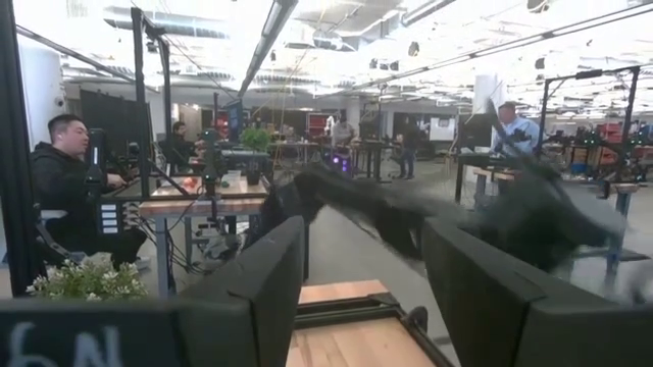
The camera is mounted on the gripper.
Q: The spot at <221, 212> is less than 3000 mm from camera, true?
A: Yes.
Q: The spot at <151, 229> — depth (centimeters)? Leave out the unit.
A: 179.1
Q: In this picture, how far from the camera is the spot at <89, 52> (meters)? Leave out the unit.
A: 4.170
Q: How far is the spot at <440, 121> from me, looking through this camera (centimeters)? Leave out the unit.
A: 509.5
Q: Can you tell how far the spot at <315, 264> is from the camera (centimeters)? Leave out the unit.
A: 297.8
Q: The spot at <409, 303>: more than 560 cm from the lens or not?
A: No.
